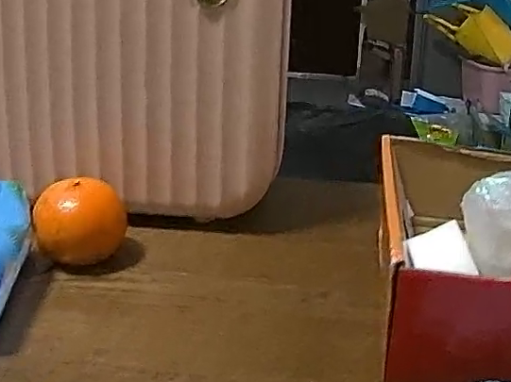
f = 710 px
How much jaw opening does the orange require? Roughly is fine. Roughly 61 mm
